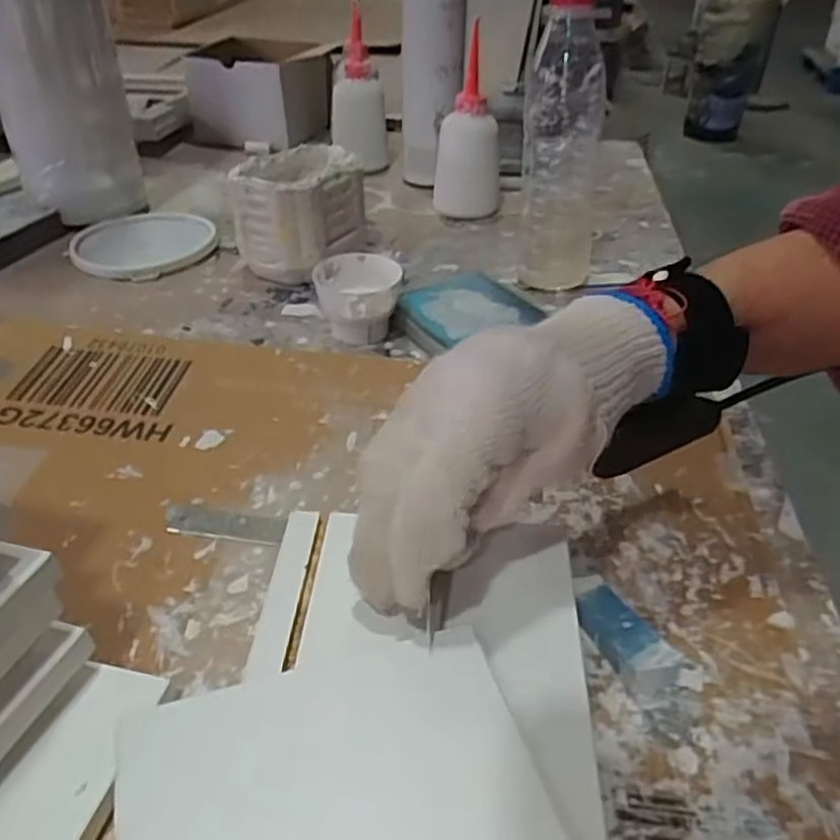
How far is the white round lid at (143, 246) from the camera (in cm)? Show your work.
Opposite edges: (71, 260), (217, 231)
True span ~ 13.4 cm
Span in pixels = sqrt((217 - 71)**2 + (260 - 231)**2) = 149 px
Focal length ~ 730 px
Depth = focal length * true span / span in pixels = 730 * 13.4 / 149 = 65.7 cm
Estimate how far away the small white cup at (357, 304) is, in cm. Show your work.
Opposite edges: (358, 252), (358, 346)
True span ~ 6.9 cm
Span in pixels = 346 - 252 = 94 px
Depth = focal length * true span / span in pixels = 730 * 6.9 / 94 = 53.6 cm
